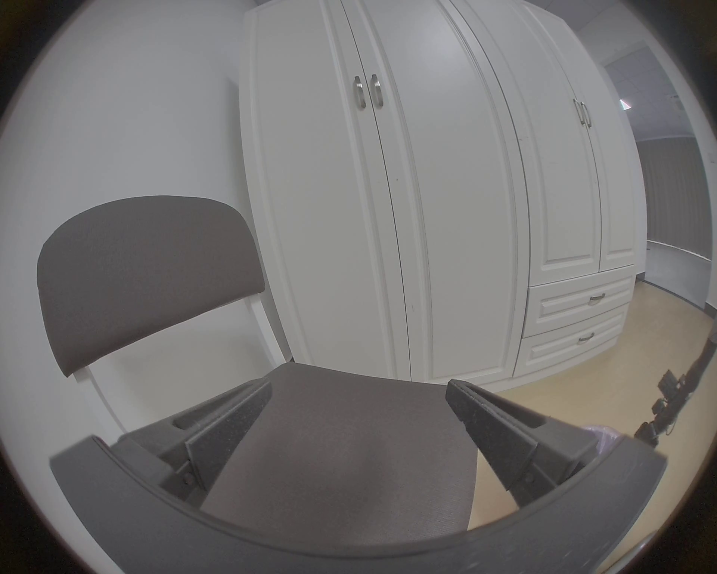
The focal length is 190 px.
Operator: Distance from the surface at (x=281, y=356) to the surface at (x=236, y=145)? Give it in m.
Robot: Straight line: 0.930 m.
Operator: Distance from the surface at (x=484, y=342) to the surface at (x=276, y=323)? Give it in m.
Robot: Straight line: 0.726 m.
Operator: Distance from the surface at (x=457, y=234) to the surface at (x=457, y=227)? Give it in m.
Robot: Straight line: 0.018 m.
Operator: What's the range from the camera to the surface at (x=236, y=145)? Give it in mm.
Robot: It's 664 mm away.
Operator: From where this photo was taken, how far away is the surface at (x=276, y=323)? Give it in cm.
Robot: Roughly 67.1 cm.
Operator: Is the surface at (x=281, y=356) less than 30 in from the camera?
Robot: yes
